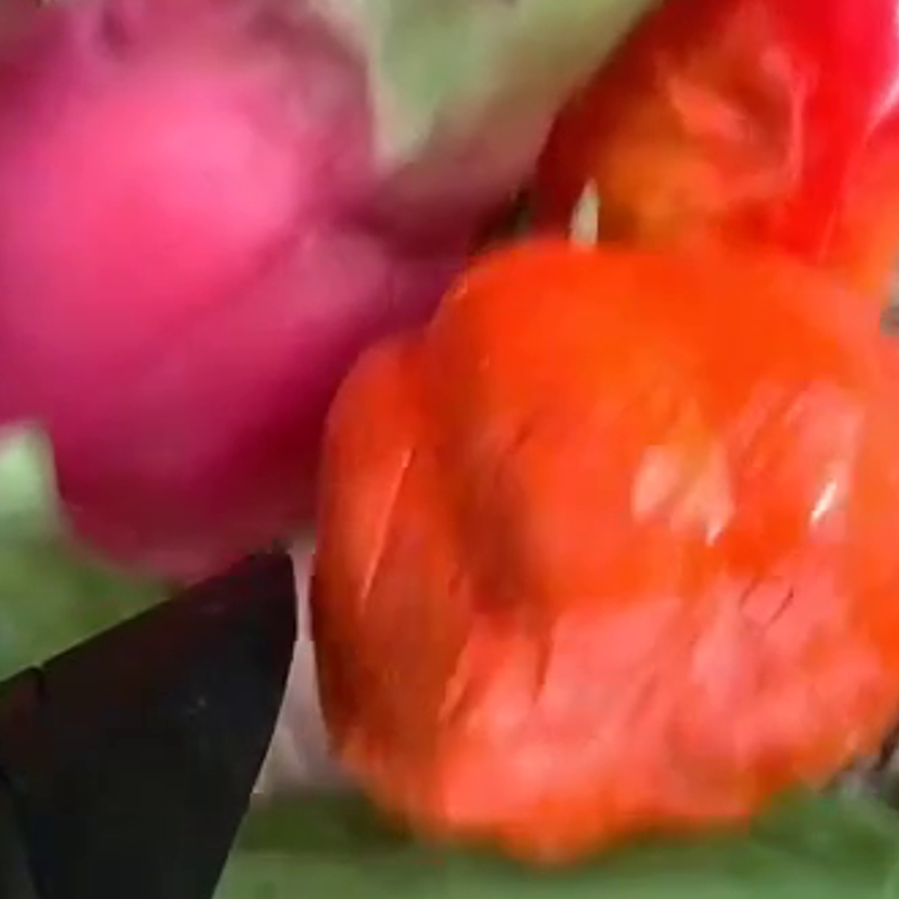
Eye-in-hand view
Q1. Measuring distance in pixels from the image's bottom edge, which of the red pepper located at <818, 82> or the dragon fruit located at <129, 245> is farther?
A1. the red pepper

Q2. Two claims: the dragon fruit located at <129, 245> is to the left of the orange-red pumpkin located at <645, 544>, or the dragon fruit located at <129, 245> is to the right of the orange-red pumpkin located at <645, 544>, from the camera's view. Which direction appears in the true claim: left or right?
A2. left

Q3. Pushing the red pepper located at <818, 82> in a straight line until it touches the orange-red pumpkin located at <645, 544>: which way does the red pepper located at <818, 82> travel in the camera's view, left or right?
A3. left

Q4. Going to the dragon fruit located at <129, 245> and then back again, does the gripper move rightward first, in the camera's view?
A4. no

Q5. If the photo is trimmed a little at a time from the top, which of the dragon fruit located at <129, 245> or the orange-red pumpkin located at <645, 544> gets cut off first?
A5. the dragon fruit

